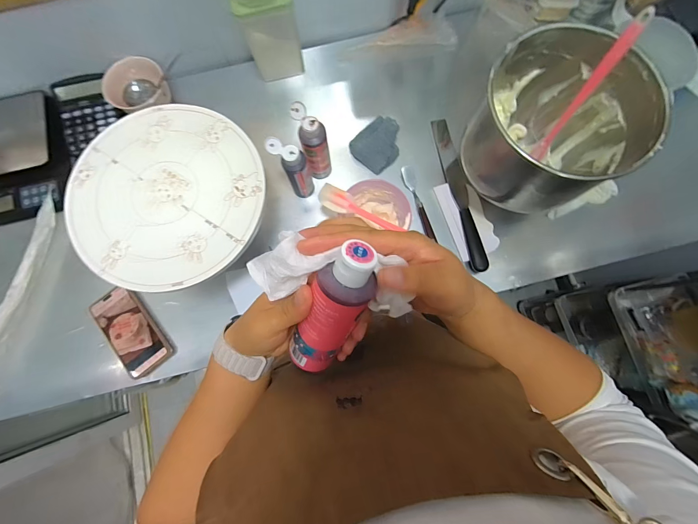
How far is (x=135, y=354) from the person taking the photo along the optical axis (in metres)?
0.555

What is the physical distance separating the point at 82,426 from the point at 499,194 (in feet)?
4.993

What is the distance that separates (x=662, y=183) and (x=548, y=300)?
1.690 feet

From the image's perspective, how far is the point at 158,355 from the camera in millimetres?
552

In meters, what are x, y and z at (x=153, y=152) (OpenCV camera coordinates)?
(-0.299, -0.168, 0.483)

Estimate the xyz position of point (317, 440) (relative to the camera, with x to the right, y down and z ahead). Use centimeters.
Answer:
(-2.1, 12.1, 21.3)

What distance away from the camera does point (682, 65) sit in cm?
56.0

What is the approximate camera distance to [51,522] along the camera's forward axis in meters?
1.034

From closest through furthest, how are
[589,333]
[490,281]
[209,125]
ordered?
[209,125] → [589,333] → [490,281]

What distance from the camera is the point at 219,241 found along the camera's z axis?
1.479ft

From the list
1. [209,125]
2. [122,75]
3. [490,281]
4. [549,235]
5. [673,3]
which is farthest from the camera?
[490,281]

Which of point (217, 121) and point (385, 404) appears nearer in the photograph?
point (385, 404)

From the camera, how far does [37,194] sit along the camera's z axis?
60.6 cm

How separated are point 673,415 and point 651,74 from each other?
0.791 metres

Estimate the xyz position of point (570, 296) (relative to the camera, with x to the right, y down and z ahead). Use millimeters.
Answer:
(753, 117, 1073)

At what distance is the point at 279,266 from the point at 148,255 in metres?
0.324

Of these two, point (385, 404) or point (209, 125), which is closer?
point (385, 404)

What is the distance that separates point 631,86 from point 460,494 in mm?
589

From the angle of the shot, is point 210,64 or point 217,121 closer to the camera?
point 217,121

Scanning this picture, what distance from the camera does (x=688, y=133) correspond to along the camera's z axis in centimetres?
76.0

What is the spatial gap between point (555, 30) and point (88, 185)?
712 millimetres

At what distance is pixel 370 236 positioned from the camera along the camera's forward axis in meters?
0.231

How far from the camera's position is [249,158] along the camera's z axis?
475 millimetres
